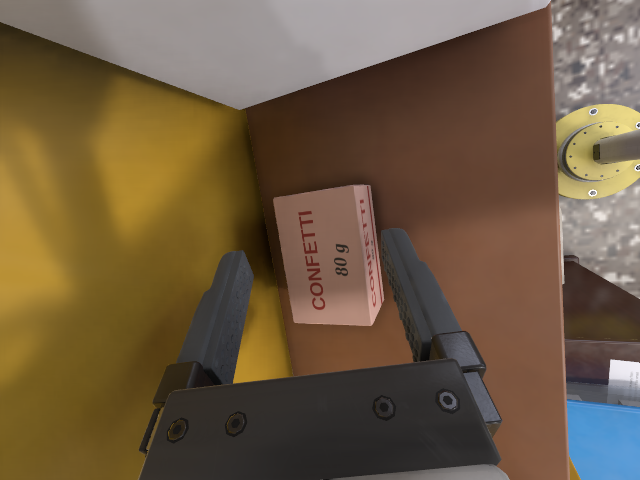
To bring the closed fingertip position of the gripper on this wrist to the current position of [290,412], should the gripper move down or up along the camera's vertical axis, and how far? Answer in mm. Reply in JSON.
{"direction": "down", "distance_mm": 31}

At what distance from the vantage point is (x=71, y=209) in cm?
9.5

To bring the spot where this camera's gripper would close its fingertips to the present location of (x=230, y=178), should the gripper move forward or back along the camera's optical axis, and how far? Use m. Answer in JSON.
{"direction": "forward", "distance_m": 0.039}

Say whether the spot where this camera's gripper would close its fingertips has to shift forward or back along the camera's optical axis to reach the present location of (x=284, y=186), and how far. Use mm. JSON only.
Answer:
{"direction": "forward", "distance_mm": 53}

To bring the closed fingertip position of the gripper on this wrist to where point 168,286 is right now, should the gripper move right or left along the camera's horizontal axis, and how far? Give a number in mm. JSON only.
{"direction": "left", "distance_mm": 64}

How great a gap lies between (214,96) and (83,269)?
0.09 meters

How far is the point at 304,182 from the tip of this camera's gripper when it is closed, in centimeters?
6.4

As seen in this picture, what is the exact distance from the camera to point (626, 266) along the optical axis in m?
1.17

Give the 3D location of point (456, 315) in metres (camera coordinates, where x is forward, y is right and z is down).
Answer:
(0.158, 0.076, 0.042)

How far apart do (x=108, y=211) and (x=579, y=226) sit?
1616 mm

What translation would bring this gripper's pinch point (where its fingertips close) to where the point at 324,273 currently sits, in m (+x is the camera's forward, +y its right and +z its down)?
(0.015, 0.005, 0.011)

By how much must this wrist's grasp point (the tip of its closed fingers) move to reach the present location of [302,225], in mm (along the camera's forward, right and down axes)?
(15, -6, -14)

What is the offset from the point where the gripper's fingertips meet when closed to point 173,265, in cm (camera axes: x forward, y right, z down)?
(-0.1, -6.4, 0.5)

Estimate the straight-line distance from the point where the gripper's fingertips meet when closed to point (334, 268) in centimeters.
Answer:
1.8

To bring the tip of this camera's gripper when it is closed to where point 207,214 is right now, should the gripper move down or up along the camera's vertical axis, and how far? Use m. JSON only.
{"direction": "up", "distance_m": 0.020}

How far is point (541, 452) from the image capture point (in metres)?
0.15

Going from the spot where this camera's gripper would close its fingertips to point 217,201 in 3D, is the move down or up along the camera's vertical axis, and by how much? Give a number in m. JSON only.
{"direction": "up", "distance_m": 0.028}

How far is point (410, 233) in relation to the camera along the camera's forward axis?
0.523 ft

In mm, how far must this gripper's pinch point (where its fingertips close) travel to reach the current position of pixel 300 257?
20

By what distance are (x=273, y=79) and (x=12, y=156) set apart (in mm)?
89
